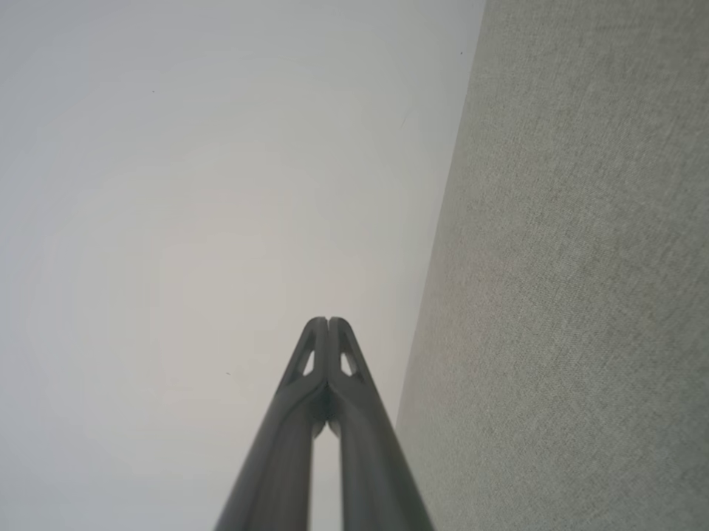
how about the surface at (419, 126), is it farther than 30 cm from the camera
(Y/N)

Y

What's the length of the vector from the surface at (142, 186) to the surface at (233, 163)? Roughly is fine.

The distance from the surface at (142, 186) to the surface at (233, 163) is 13 cm.

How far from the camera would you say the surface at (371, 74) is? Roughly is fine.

The surface at (371, 74) has a depth from the camera of 49 cm.

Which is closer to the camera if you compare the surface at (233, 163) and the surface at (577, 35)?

Between the surface at (577, 35) and the surface at (233, 163), the nearer to the camera turns out to be the surface at (577, 35).

